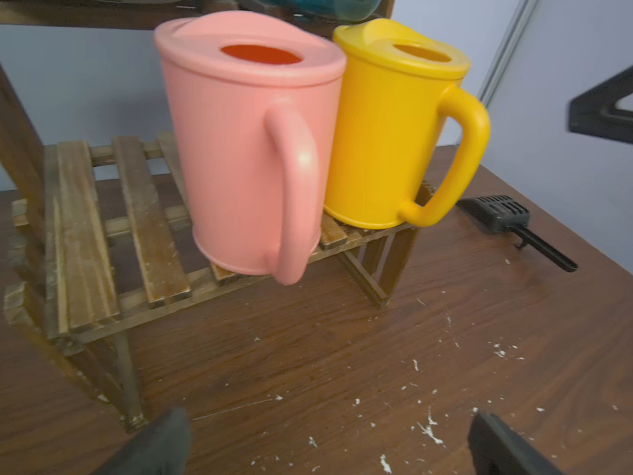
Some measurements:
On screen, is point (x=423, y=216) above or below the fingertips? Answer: above
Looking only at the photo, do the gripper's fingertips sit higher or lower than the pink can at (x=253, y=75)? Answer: lower
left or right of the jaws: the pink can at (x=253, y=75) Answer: left
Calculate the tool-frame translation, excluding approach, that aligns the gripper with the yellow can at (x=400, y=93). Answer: right: 4.8 centimetres, up: 8.4 centimetres
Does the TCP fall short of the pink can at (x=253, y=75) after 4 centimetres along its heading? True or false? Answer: true
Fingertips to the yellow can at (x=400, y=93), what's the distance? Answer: 17.5 centimetres
